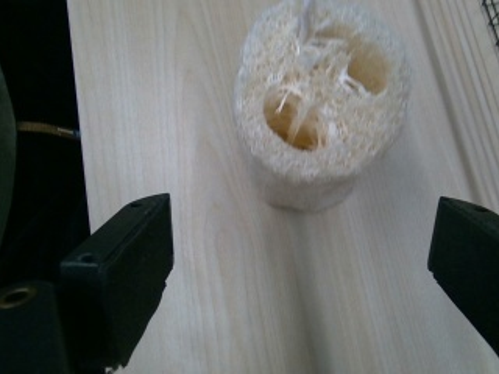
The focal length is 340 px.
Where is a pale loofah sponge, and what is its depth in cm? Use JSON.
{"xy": [322, 89], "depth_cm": 11.2}
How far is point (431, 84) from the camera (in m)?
0.19
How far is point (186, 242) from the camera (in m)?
0.18
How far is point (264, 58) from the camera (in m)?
0.11
